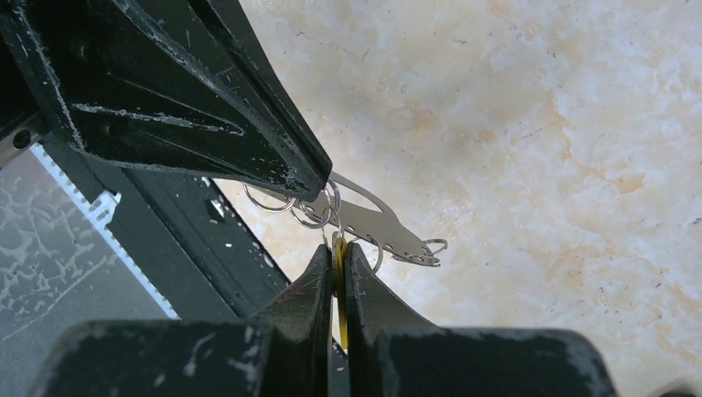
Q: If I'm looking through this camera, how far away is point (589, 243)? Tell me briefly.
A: Approximately 282mm.
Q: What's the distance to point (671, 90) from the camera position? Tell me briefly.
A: The camera is 247mm from point (671, 90).
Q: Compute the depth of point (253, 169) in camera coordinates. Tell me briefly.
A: Point (253, 169) sits about 128mm away.
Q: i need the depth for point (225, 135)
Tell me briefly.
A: 118mm, roughly.
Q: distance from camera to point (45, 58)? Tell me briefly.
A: 88mm.
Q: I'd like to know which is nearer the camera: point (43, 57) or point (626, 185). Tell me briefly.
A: Looks like point (43, 57).
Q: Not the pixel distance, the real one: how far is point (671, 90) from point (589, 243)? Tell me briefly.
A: Close to 121mm.
